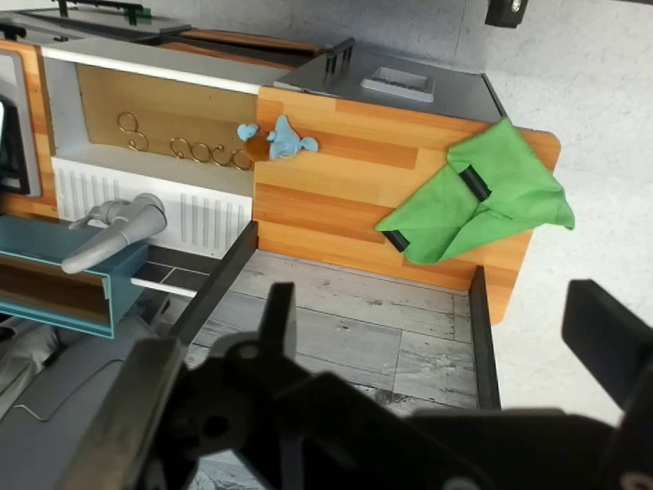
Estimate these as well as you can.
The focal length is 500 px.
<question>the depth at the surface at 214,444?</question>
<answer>11 cm</answer>
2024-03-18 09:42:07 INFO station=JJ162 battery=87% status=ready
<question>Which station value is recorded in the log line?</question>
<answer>The station recorded is JJ162.</answer>
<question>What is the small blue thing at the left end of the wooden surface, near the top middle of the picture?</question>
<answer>A small blue toy figure</answer>
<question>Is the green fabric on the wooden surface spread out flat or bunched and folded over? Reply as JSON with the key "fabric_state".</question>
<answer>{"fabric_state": "bunched and folded over"}</answer>
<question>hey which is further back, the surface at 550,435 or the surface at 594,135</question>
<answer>the surface at 594,135</answer>
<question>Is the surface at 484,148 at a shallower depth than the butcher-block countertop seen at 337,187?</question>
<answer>yes</answer>
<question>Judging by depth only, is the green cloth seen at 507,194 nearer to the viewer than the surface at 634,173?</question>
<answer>yes</answer>
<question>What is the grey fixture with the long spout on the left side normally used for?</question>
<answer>Dispensing water</answer>
